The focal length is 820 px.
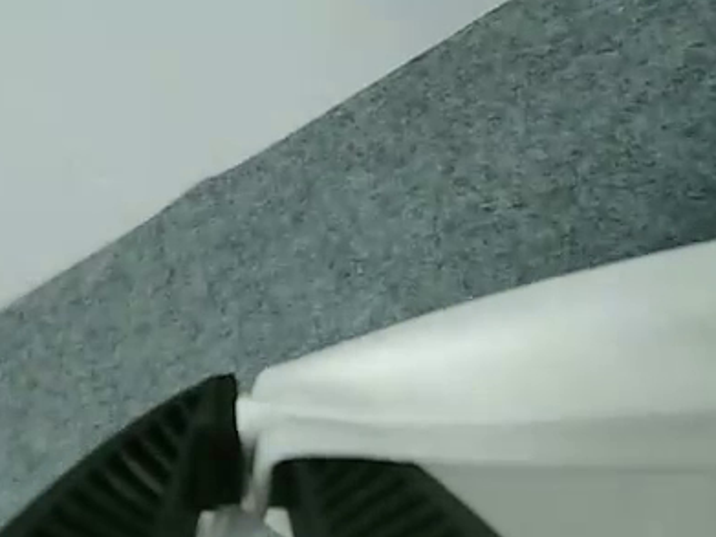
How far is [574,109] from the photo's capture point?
37.2 cm

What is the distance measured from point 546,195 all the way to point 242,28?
16.0cm

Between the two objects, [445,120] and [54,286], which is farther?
[54,286]

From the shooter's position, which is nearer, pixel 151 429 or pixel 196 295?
pixel 151 429

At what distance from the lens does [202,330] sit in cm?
40.6

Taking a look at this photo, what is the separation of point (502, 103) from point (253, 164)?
13.5 cm

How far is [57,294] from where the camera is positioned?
1.525 ft

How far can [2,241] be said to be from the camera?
17.41 inches

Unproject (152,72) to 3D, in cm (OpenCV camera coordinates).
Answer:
(-9.9, -9.4, 39.1)

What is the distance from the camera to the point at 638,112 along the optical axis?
358mm

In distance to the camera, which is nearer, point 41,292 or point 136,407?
point 136,407

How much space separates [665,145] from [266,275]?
187 mm

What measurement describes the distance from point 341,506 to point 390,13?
1.114 feet

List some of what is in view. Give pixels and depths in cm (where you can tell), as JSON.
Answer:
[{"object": "shirt", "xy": [590, 402]}, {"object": "pale wall", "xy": [77, 35], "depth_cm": 36.6}]

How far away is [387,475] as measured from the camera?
0.11 metres

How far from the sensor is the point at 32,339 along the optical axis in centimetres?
45.7

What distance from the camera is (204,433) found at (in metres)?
0.12

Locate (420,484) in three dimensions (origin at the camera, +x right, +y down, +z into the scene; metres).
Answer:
(0.008, 0.027, 0.105)
